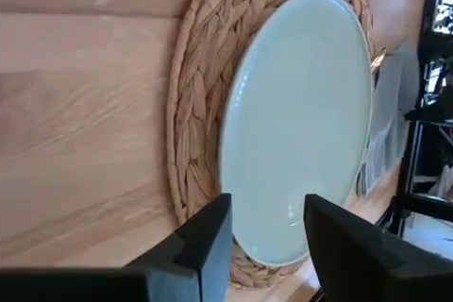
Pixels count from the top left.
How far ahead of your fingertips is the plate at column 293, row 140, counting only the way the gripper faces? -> 7.9 inches
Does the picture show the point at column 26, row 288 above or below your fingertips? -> Below
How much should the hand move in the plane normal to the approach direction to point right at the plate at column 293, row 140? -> Right: 1.5 inches and down: 1.4 inches
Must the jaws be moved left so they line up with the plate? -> Nope
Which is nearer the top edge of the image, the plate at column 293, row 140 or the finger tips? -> The plate at column 293, row 140
